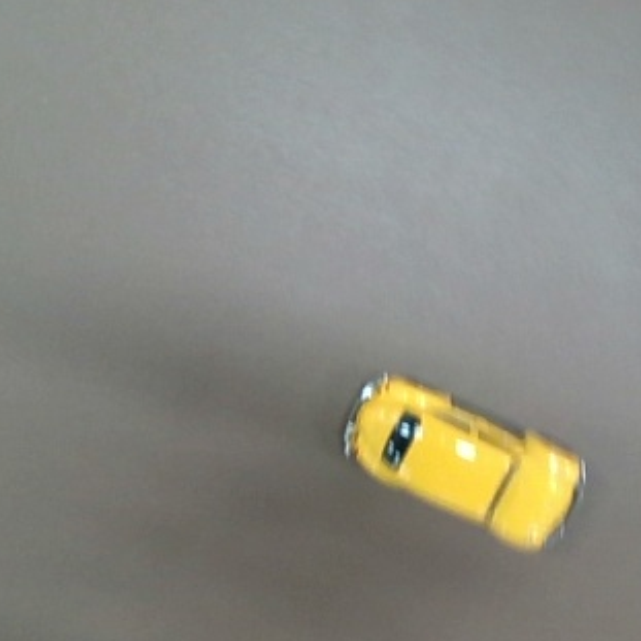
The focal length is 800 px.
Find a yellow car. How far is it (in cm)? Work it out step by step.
Position in the image: (508, 481)
Endpoints: (355, 406), (569, 512)
Span in pixels = sqrt((569 - 355)**2 + (512 - 406)**2) = 239 px
Physical span ~ 10.8 cm
Depth = focal length * physical span / span in pixels = 800 * 10.8 / 239 = 36.2 cm
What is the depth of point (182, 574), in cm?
39.2
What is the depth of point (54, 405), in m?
0.378
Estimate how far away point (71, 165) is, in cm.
35.8
